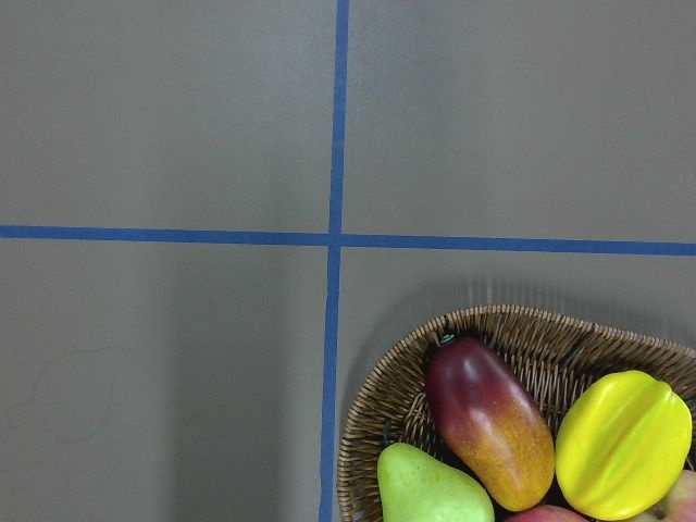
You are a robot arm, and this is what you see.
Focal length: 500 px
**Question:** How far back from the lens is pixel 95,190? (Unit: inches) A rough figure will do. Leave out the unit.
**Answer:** 16

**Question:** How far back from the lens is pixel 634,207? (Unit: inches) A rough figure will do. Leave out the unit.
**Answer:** 16

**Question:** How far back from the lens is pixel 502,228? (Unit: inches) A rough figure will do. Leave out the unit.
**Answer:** 16

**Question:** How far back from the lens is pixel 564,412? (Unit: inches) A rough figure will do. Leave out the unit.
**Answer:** 15

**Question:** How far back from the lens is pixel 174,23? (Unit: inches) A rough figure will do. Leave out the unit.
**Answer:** 17

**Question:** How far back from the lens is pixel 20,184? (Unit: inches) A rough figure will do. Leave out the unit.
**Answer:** 16

